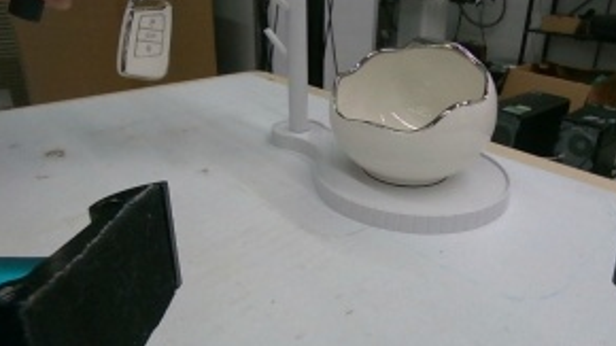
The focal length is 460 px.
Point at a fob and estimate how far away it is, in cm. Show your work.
Position in the image: (145, 41)
Opposite edges: (119, 36), (169, 40)
Size in pixels = √((169 - 119)² + (40 - 36)²) = 50 px
Physical size ≈ 3.7 cm
Depth = focal length · physical size / size in pixels = 460 · 3.7 / 50 = 34.0 cm
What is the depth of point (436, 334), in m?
0.24
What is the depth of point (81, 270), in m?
0.06
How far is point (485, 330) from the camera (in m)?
0.25
